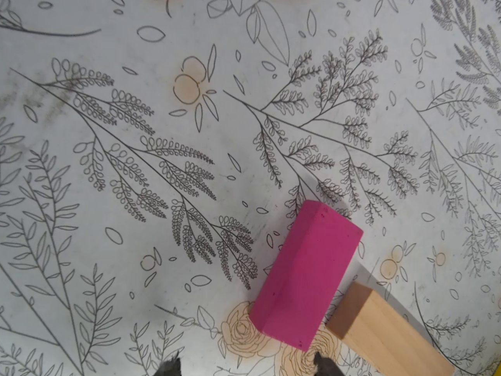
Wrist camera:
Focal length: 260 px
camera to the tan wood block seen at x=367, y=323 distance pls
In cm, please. It's about 13.3 centimeters away.
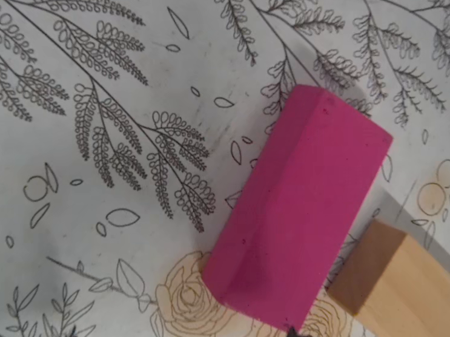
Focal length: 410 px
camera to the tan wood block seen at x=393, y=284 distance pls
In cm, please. It's about 12.5 centimeters away.
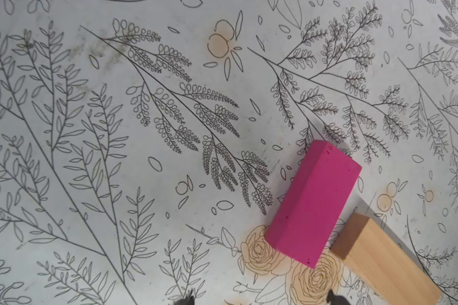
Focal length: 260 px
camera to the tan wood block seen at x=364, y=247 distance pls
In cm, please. It's about 15.4 centimeters away.
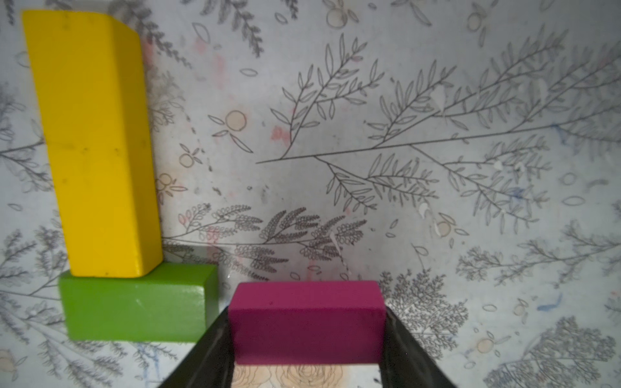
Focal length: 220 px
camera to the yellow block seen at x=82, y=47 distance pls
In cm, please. It's about 7.3 centimeters away.
